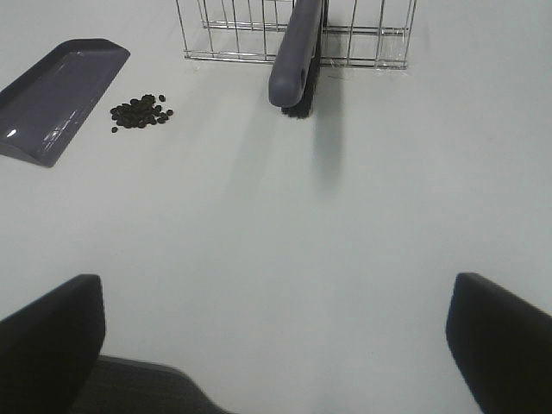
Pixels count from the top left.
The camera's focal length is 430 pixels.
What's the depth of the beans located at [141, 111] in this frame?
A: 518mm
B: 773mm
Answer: A
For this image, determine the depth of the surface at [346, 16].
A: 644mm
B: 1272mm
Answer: A
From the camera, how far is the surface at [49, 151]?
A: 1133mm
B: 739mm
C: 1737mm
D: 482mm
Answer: D
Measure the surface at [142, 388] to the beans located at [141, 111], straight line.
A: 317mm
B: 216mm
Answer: A
